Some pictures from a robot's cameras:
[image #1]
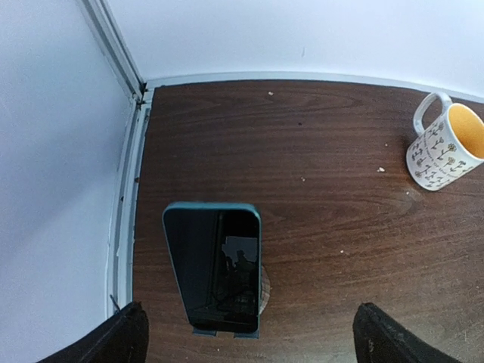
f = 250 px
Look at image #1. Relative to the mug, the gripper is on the left.
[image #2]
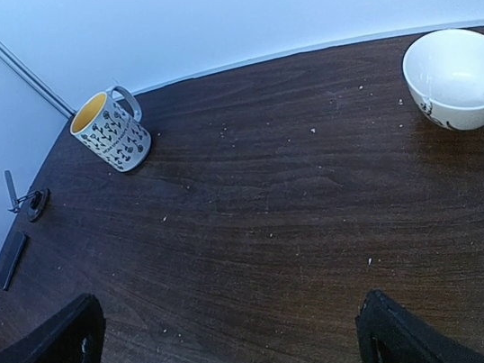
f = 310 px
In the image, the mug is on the left.
